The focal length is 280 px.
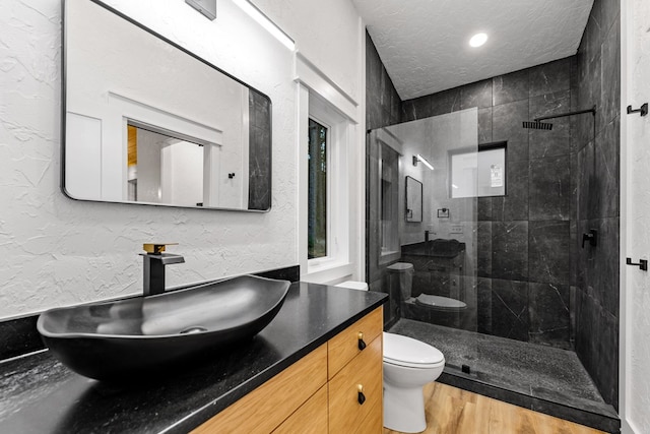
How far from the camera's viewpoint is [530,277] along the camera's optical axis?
2693 mm

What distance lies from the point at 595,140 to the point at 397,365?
84.5 inches

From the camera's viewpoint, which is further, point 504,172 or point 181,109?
point 504,172

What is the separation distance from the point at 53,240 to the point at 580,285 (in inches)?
132

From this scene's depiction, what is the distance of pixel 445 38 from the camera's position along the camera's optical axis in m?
2.44

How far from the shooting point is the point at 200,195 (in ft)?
3.59

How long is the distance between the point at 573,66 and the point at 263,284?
11.3 feet

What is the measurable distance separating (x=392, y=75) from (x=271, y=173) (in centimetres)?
233

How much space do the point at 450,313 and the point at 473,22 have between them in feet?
8.09

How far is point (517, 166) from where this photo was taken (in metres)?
2.77

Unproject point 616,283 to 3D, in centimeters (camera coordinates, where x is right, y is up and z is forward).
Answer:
(168, -38, 160)

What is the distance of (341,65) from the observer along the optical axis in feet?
6.82

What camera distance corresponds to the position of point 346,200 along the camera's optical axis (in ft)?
7.17

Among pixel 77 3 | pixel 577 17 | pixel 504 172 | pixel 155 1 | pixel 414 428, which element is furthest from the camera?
pixel 504 172

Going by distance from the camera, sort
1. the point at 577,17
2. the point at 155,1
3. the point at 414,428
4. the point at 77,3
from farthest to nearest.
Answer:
the point at 577,17
the point at 414,428
the point at 155,1
the point at 77,3

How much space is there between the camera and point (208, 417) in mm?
462

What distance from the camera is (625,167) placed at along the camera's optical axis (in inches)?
58.9

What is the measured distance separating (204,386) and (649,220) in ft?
6.27

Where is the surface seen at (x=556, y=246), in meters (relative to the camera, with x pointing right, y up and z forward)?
(2.17, -0.28, 2.61)

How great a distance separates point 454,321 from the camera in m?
2.51

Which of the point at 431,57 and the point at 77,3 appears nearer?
the point at 77,3

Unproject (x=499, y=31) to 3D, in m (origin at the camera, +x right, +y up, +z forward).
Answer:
(1.47, 1.57, 2.35)

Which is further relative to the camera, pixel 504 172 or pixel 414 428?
pixel 504 172
